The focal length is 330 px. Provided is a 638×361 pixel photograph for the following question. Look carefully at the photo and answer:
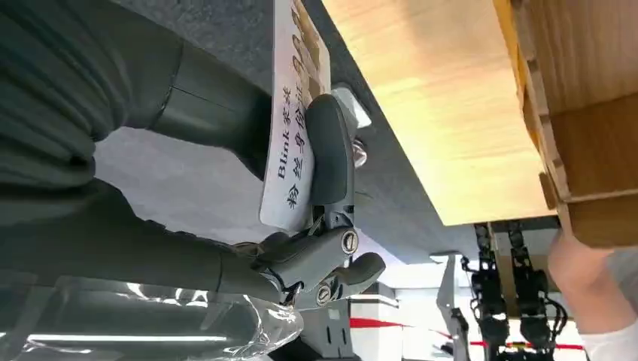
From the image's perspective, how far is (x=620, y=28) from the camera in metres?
0.147

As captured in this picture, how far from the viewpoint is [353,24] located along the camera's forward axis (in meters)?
0.219

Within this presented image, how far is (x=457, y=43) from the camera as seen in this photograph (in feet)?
0.747

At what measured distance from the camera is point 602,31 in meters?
0.149

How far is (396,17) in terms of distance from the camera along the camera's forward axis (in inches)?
8.38

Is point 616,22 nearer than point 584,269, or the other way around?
point 616,22

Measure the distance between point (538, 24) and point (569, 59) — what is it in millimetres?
26

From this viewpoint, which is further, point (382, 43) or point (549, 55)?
point (382, 43)

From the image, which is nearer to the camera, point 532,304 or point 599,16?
point 599,16

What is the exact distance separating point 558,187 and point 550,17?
0.080m

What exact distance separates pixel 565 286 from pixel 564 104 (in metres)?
0.598

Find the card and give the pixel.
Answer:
[296,113]

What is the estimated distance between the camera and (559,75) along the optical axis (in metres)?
0.167

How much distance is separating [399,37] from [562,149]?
124 millimetres

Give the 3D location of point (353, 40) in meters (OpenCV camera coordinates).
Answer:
(0.024, -0.101, 0.231)

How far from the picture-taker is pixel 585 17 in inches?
5.78

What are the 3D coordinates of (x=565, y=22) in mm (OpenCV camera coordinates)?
(115, -75, 150)

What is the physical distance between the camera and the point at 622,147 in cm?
15.6
